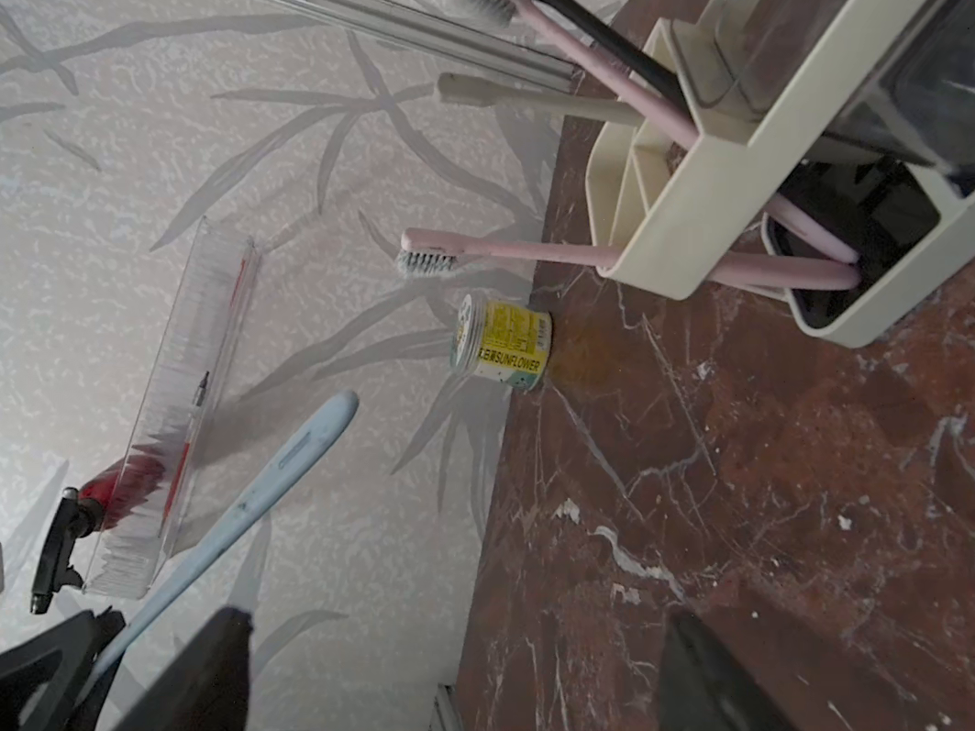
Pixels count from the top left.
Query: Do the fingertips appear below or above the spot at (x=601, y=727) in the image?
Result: Above
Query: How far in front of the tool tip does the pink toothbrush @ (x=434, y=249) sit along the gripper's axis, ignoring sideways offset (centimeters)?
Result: 15.0 centimetres
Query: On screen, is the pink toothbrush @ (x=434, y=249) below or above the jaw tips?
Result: Above
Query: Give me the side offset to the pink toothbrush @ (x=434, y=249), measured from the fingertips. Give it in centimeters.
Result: Left 0.7 centimetres
